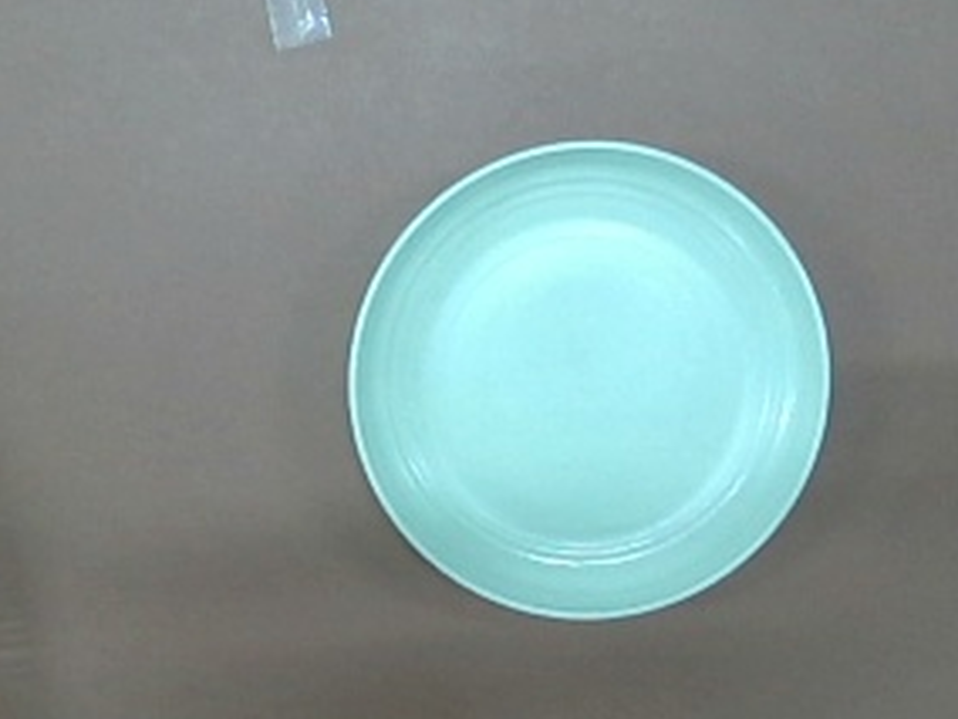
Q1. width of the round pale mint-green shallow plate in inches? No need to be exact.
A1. around 8 in

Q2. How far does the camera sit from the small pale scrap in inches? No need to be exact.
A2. around 22 in

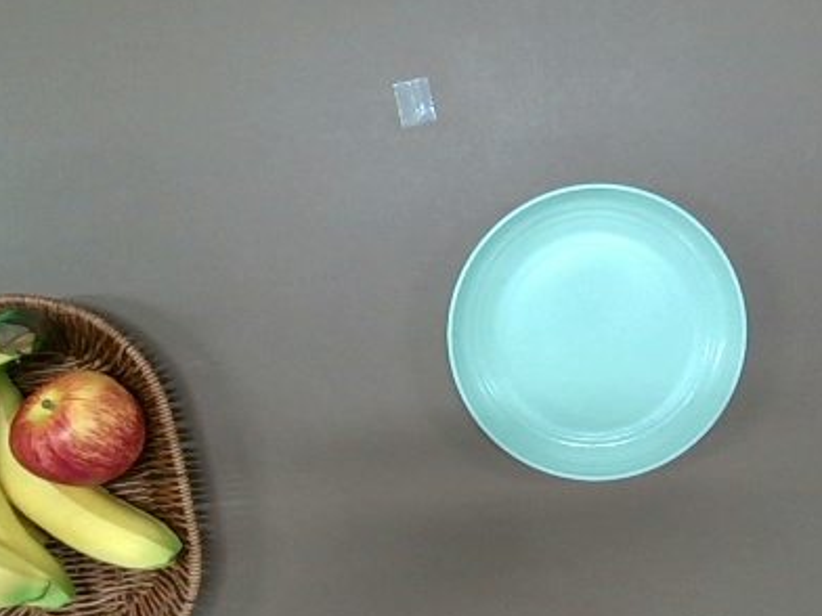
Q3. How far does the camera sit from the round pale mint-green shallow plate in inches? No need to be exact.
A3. around 22 in

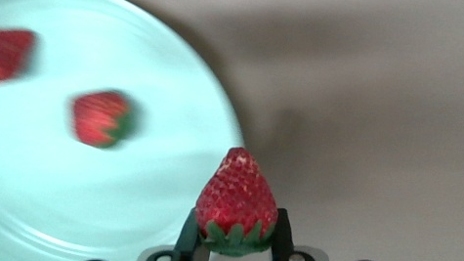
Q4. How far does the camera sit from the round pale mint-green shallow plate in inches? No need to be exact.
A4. around 10 in

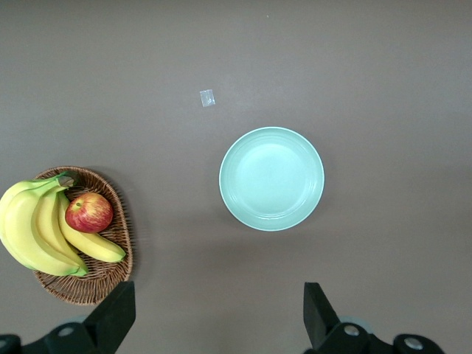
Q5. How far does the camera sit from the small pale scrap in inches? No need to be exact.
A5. around 21 in

